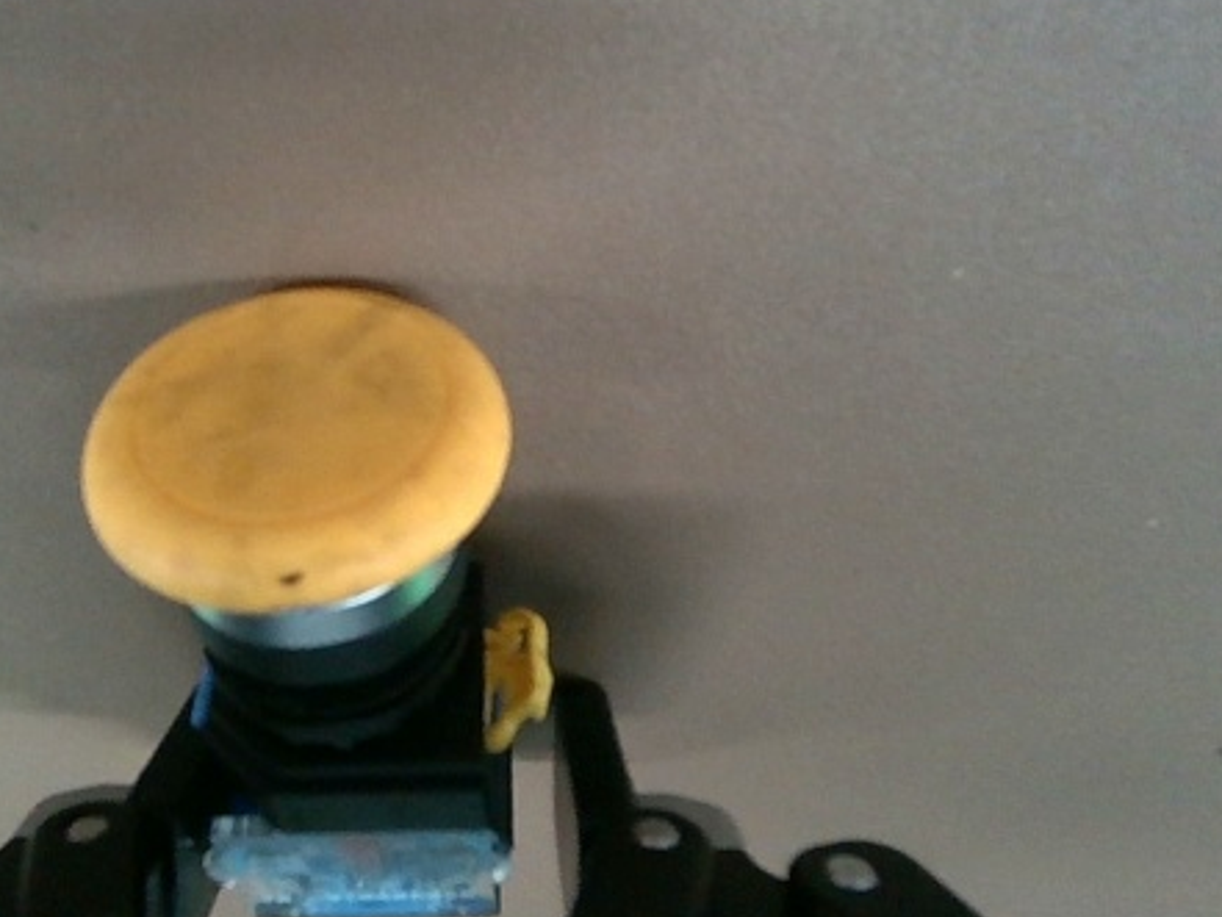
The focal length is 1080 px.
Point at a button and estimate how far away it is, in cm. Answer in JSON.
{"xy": [297, 450], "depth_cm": 9.1}
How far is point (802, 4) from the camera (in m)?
0.089
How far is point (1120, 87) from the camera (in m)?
0.093
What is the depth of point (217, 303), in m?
0.108
